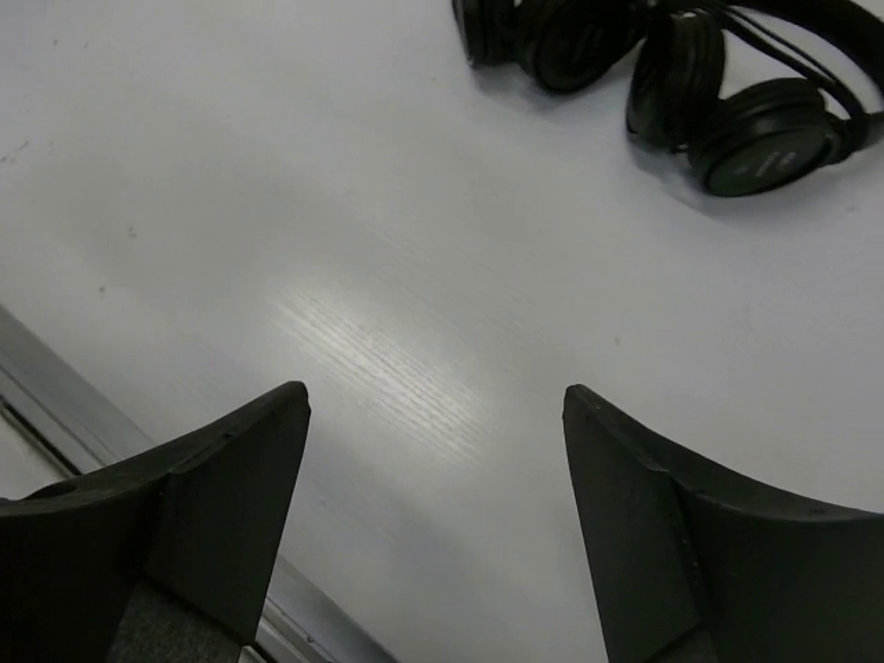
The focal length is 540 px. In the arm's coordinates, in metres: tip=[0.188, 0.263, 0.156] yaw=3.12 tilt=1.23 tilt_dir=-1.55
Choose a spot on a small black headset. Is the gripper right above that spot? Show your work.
Small black headset: pixel (753, 141)
Going straight down, the gripper lands at: (475, 460)
Offset right in the image ≈ 0.144 m
Offset up in the image ≈ 0.148 m
Image right, in the arm's axes = (cos(yaw), sin(yaw)) = (cos(3.12), sin(3.12)) = (-1.000, 0.022)
Image up, in the arm's axes = (-sin(yaw), cos(yaw)) = (-0.022, -1.000)
Move = offset right · image right + offset up · image up = 0.144 · (-1.000, 0.022) + 0.148 · (-0.022, -1.000) = (-0.147, -0.145) m
Goal = tip + move = (0.188, 0.263) + (-0.147, -0.145) = (0.041, 0.118) m
Length of the move = √((-0.147)² + (-0.145)²) = 0.206 m
Lined up (within 0.02 m)? 0.206 ≥ 0.02, so no
